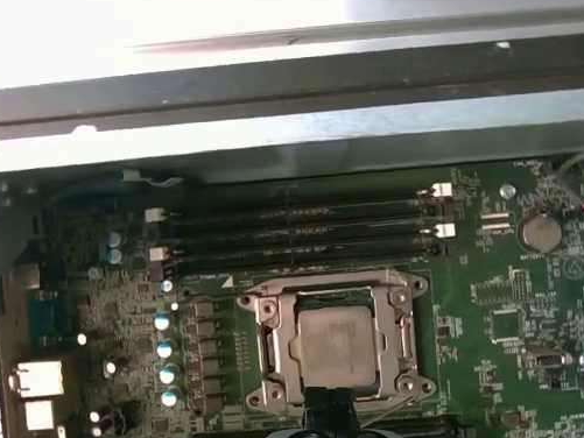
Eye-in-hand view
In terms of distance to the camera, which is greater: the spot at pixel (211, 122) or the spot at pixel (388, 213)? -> spot at pixel (388, 213)
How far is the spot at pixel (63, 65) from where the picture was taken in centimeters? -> 28.2
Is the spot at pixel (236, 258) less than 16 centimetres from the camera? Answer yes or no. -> No.
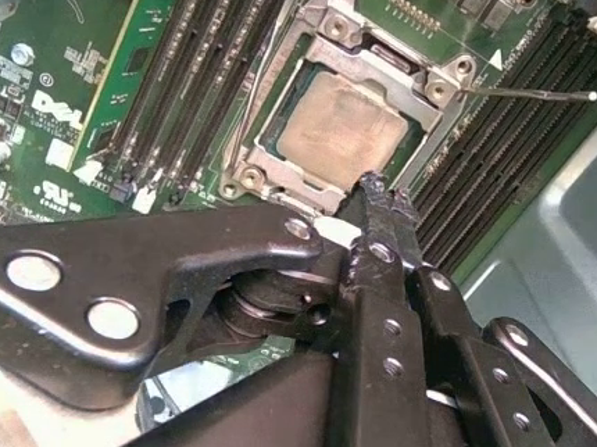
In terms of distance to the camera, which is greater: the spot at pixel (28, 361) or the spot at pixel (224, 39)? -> spot at pixel (224, 39)
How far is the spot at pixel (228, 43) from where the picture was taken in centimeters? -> 21.1
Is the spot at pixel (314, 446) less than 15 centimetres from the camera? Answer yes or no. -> Yes.
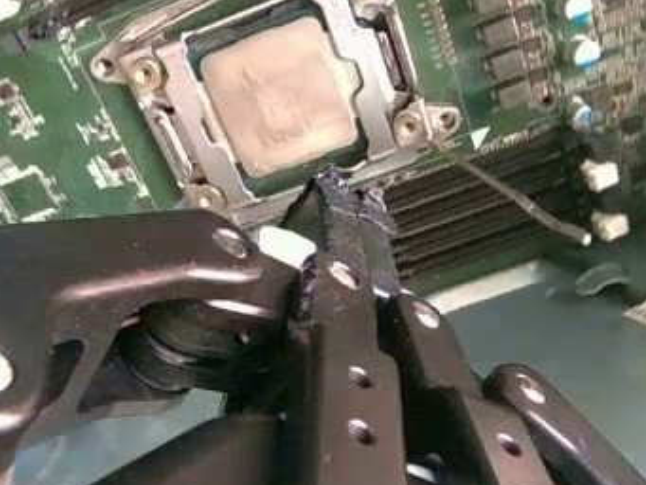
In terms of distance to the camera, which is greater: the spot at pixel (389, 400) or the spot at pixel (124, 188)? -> spot at pixel (124, 188)
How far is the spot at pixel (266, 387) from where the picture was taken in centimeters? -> 10.5
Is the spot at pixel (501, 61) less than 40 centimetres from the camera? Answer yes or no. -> Yes.
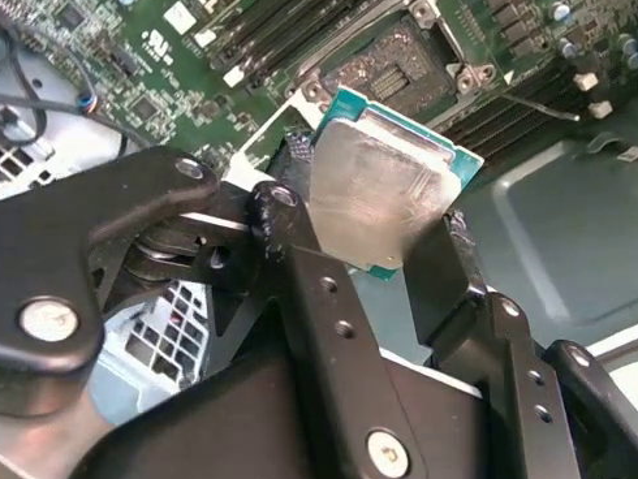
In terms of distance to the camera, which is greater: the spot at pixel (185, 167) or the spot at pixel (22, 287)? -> spot at pixel (185, 167)
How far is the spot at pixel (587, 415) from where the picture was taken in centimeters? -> 10.1
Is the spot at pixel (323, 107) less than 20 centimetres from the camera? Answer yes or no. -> No.
